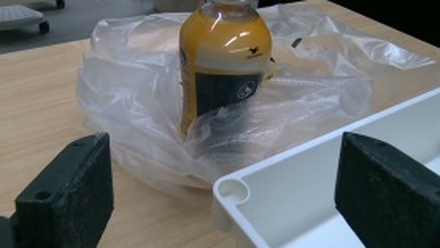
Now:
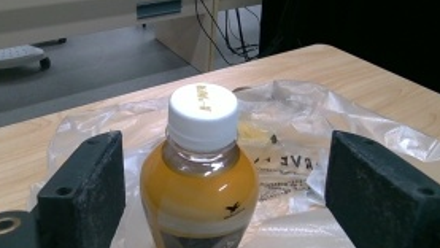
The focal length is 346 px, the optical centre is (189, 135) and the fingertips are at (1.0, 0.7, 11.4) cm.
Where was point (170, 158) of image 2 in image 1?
[207, 11]
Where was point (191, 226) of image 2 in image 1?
[222, 63]
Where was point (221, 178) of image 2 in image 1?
[244, 26]
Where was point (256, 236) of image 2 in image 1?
[268, 87]
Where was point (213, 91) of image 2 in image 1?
out of view
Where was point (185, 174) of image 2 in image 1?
[218, 20]
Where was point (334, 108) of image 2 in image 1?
[330, 28]
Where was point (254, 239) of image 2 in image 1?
[266, 90]
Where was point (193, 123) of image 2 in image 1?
out of view
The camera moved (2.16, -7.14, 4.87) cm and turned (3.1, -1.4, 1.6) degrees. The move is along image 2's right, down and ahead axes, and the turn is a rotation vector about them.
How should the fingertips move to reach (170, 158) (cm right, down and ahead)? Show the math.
Match in image 1: (207, 11)
Lens distortion: small
Without the rotation = (207, 11) rotated by (-3.1, 1.4, -1.6) degrees = (212, 31)
Shift in y = 31 - 158 = -127 px
Pixels from centre = 31 - 135 = -104 px
Depth = (focal length · move down - pixels from centre · move ahead) / shift = (346 · (-7.14) - (-104) · 4.87) / (-127) = (-2470.44 - (-506.48)) / (-127) = -1963.96 / (-127) = 15.5 cm
Right of the camera = (x - centre x) · depth / focal length = (170 - 189) · 15.5 / 346 = -0.9 cm
Down from the camera = (y - centre y) · depth / focal length = (158 - 135) · 15.5 / 346 = 1.0 cm
Offset = (right, down, depth) - fingertips = (-0.9, 1.0, 15.5) - (1.0, 0.7, 11.4) = (-1.9, 0.3, 4.1) cm
Would the fingertips close on that exact spot? no
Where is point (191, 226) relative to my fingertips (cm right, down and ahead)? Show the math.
Match in image 1: (222, 63)
Lens distortion: small
Without the rotation = (222, 63) rotated by (-3.1, 1.4, -1.6) degrees = (228, 81)
Shift in y = 81 - 226 = -145 px
Pixels from centre = 81 - 135 = -54 px
Depth = (focal length · move down - pixels from centre · move ahead) / shift = (346 · (-7.14) - (-54) · 4.87) / (-145) = (-2470.44 - (-262.98)) / (-145) = -2207.46 / (-145) = 15.2 cm
Right of the camera = (x - centre x) · depth / focal length = (191 - 189) · 15.2 / 346 = 0.1 cm
Down from the camera = (y - centre y) · depth / focal length = (226 - 135) · 15.2 / 346 = 4.0 cm
Offset = (right, down, depth) - fingertips = (0.1, 4.0, 15.2) - (1.0, 0.7, 11.4) = (-0.9, 3.3, 3.8) cm
Would the fingertips close on that exact spot? no
